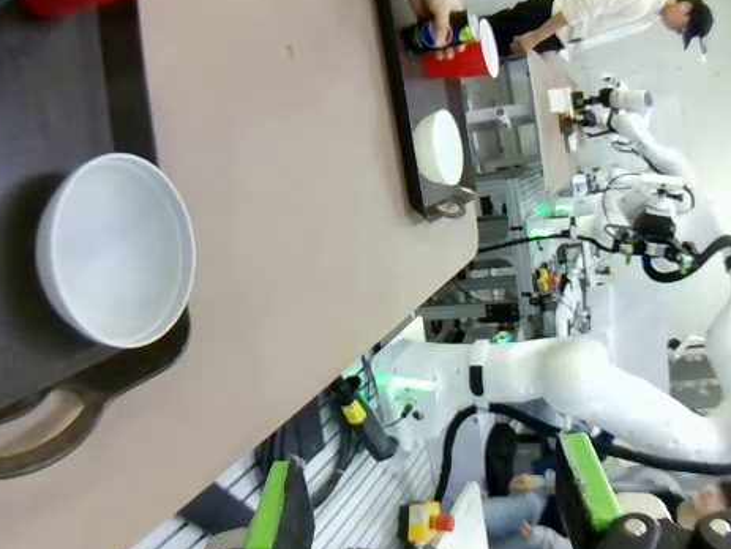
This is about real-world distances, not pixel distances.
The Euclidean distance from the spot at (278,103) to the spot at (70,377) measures 379 mm.
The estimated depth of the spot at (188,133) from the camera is 481 mm.
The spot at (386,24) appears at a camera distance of 846 mm.
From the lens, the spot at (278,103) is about 608 mm away.
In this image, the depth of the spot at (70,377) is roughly 352 mm.
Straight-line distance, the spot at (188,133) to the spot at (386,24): 492 mm.
